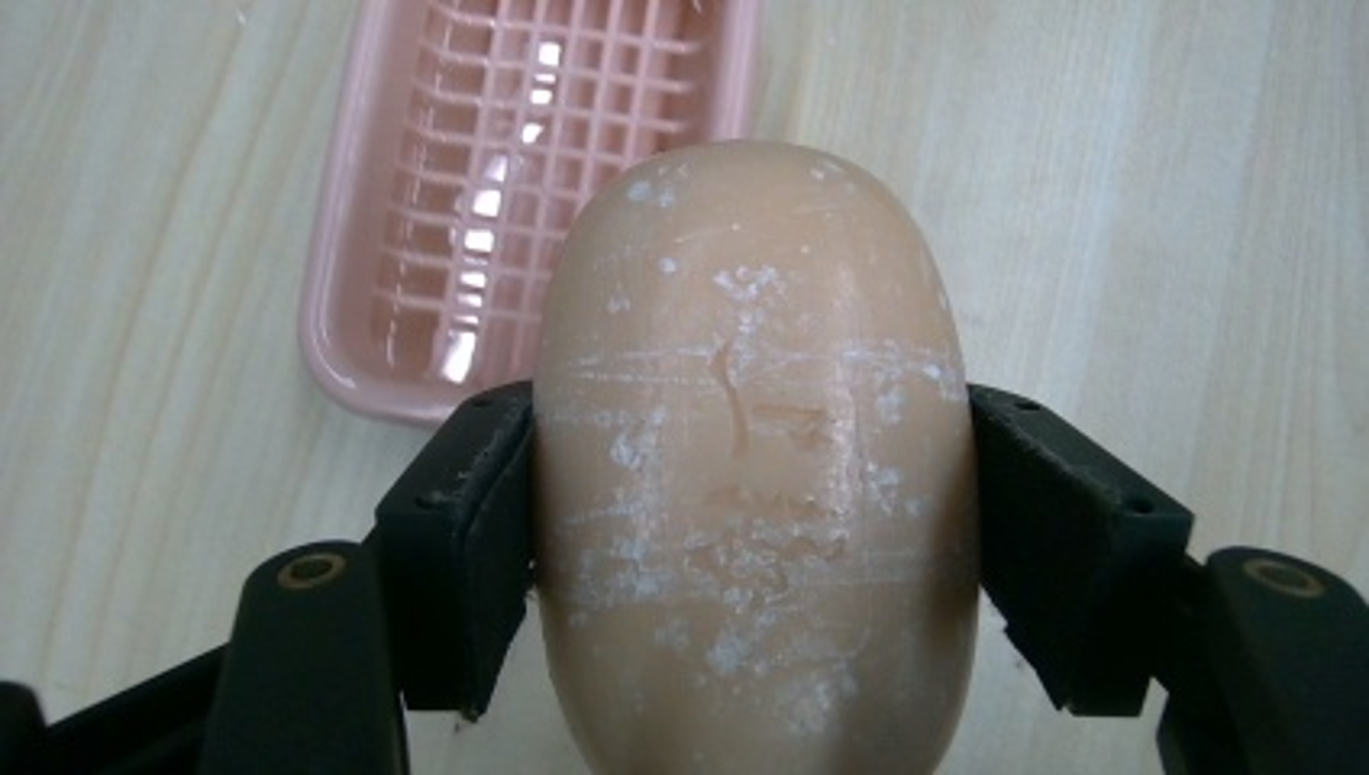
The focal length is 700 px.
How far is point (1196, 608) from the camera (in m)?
0.07
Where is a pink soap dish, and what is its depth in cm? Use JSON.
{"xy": [511, 95], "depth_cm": 16.8}
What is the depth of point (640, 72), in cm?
16.7
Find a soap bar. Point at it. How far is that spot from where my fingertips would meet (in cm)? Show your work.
Where the fingertips would meet: at (744, 434), depth ≈ 11.4 cm
Soap bar: at (757, 557), depth ≈ 7.2 cm
Forward = object depth - fingertip depth = 7.2 - 11.4 = -4.2 cm
Right of the fingertips ≈ -0.2 cm
Down from the fingertips ≈ 1.0 cm
Distance = sqrt(forward^2 + right^2 + down^2) = sqrt((-4.2)^2 + (-0.2)^2 + 1.0^2) = 4.3 cm
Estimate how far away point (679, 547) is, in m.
0.07
